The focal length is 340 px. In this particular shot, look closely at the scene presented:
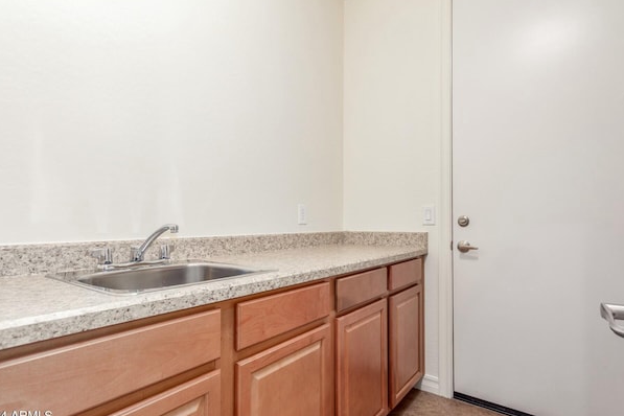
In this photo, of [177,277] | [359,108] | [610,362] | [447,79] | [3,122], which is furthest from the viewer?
[359,108]

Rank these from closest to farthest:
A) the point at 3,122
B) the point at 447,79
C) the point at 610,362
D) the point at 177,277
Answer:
the point at 3,122, the point at 177,277, the point at 610,362, the point at 447,79

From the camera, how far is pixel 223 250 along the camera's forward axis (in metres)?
1.58

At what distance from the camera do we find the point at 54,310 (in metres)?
0.60

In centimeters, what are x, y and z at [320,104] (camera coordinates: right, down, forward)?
(6, -70, 227)

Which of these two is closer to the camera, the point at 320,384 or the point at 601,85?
the point at 320,384

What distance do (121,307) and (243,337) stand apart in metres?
0.35

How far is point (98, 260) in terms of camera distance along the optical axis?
117cm

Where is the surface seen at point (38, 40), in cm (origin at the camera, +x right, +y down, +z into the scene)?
(-87, -53, 108)

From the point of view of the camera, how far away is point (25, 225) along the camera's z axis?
104 centimetres

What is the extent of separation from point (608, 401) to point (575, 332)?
0.31 meters

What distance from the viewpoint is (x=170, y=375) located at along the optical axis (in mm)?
731

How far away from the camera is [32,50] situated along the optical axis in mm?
1068

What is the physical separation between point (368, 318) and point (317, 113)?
4.47ft

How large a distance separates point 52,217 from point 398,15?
2.24 m

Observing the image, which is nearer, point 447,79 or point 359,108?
point 447,79

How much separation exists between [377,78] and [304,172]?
2.80 ft

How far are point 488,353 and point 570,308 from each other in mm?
476

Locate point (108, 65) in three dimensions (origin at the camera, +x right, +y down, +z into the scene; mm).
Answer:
(-748, -523, 1243)

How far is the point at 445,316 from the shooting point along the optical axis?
1984 mm

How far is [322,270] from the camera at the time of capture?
118 cm

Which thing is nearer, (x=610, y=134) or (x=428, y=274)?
(x=610, y=134)

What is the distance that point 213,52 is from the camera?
1.61 meters
